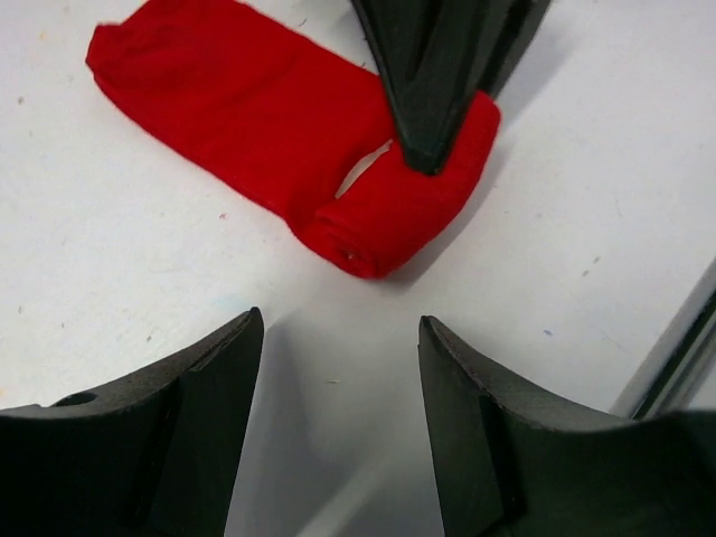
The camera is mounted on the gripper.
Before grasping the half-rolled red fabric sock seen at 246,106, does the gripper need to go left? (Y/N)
Y
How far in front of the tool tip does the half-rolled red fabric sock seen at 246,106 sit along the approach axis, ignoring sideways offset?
4.1 inches
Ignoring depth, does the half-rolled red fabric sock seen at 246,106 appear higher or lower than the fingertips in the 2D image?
higher
